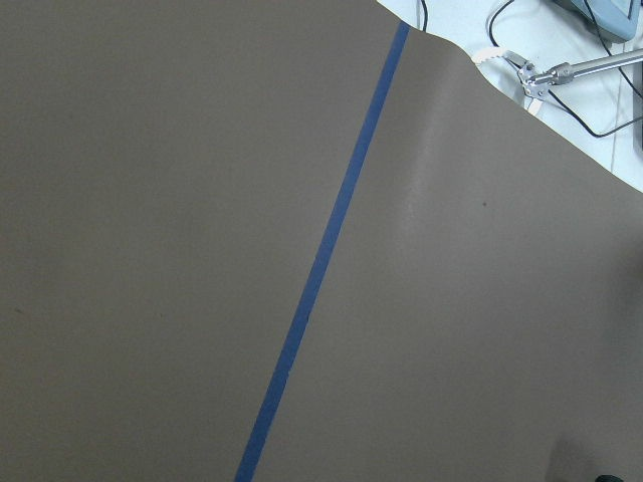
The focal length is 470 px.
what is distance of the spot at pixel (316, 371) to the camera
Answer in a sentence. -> Its depth is about 296 mm.
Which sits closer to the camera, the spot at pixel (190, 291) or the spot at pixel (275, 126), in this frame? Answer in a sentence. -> The spot at pixel (190, 291) is closer.
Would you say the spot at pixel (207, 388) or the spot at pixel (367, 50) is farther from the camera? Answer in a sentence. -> That's the spot at pixel (367, 50).
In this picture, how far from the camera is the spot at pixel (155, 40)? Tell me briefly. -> Somewhere near 294 mm.
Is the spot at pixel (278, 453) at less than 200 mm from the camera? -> No.
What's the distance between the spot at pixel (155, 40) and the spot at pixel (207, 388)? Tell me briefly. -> ~216 mm
